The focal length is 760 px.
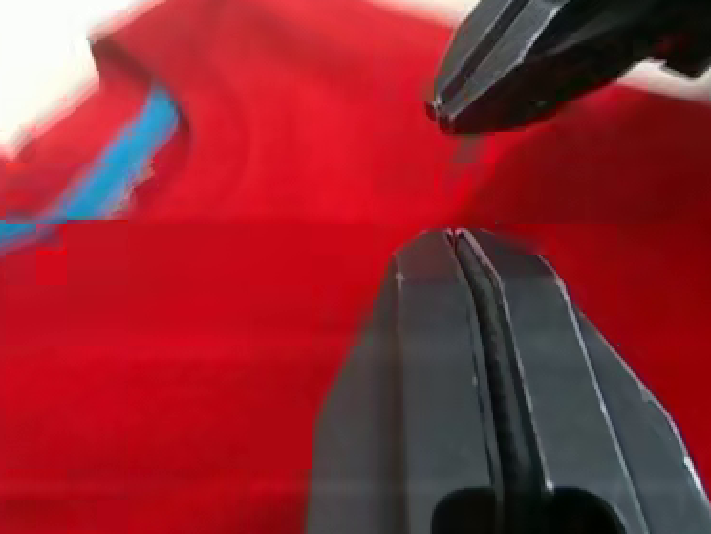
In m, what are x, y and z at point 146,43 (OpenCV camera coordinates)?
(-0.071, -0.076, 0.251)

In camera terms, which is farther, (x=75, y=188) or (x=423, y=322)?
(x=75, y=188)

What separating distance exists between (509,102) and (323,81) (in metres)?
0.102

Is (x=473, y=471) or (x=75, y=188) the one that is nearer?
(x=473, y=471)

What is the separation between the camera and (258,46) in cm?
24.9

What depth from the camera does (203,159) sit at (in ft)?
0.670

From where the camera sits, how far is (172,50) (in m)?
0.247

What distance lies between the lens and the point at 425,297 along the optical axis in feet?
0.251

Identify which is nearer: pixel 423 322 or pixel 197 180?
pixel 423 322

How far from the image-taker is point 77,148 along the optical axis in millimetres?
208

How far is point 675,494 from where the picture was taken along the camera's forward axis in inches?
2.33

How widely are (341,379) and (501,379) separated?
16 millimetres

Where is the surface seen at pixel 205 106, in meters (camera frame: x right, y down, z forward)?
(-0.045, -0.048, 0.223)

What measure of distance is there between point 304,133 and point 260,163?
1.8 centimetres

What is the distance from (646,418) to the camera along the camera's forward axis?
0.065 metres

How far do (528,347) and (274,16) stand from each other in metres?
0.224

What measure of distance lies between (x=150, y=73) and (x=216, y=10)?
0.154 feet

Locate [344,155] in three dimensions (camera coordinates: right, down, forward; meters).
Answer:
(-0.003, -0.030, 0.203)

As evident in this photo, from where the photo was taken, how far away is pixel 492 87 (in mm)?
137

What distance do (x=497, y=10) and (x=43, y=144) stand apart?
135mm

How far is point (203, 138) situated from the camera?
0.695 feet
